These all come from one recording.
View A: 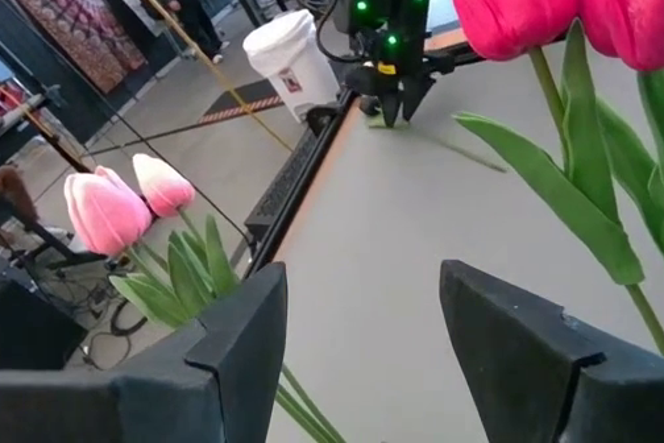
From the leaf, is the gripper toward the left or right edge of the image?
left
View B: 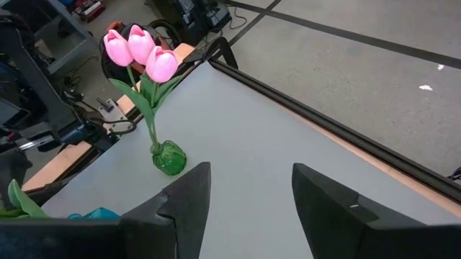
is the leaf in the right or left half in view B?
left
